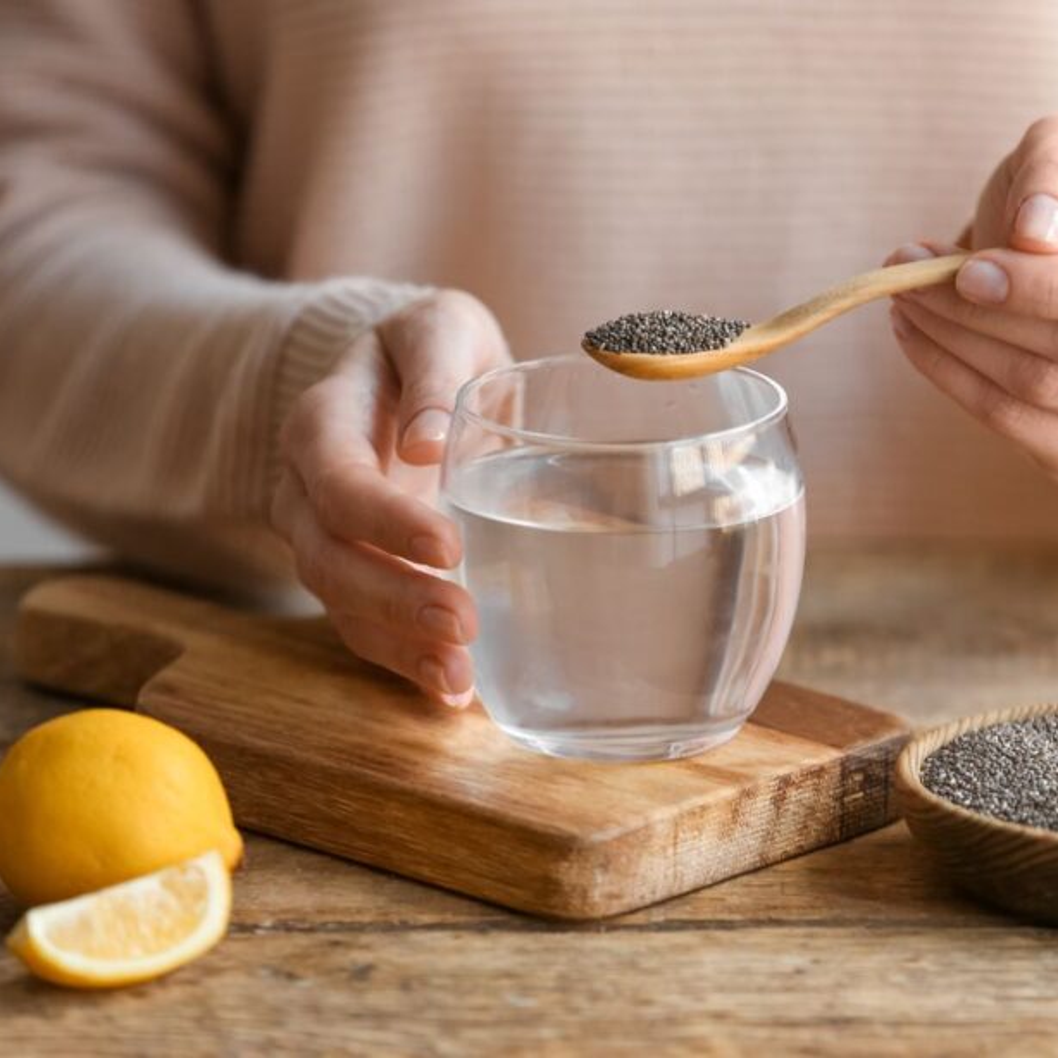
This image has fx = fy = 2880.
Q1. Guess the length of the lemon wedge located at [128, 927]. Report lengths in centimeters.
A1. 5.2 centimeters

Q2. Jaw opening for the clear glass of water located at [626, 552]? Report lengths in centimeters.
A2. 8.7 centimeters

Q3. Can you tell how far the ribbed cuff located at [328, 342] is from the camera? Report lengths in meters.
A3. 0.885 meters

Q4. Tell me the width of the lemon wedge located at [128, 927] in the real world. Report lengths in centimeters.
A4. 2.3 centimeters

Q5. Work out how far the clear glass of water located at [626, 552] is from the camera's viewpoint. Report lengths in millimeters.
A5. 710 millimeters

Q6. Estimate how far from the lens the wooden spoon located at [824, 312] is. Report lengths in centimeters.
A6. 74.8 centimeters

